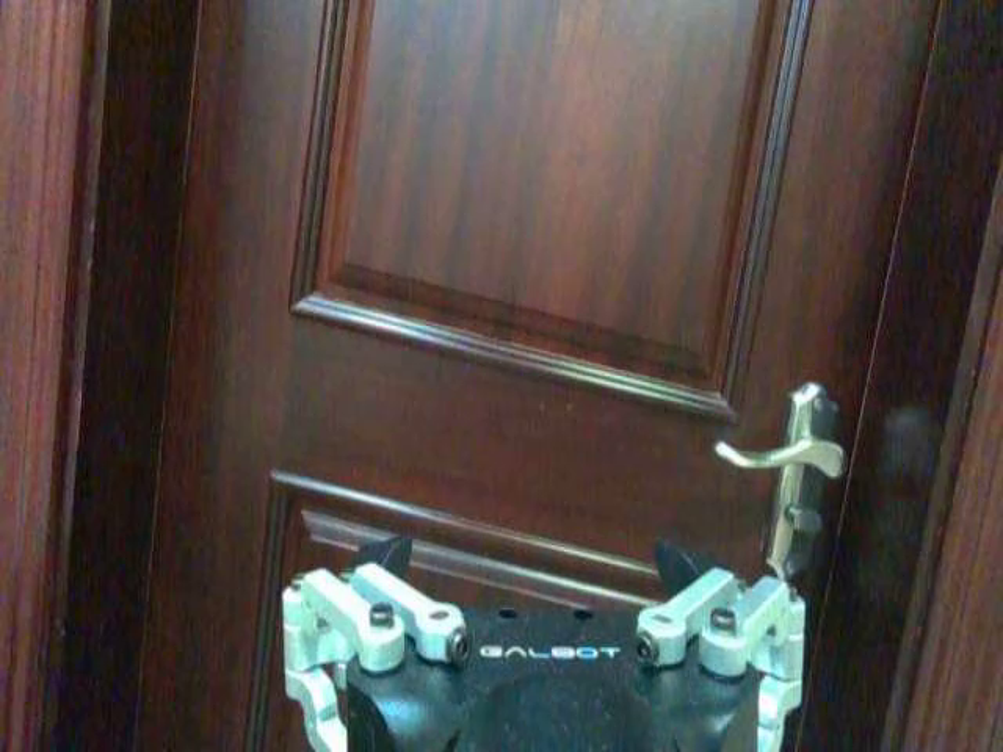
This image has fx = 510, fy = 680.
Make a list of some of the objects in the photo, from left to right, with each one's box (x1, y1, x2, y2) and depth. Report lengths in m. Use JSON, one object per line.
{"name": "brown wooden door", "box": [139, 0, 932, 749], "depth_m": 0.497}
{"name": "metal door handle", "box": [715, 384, 845, 580], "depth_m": 0.453}

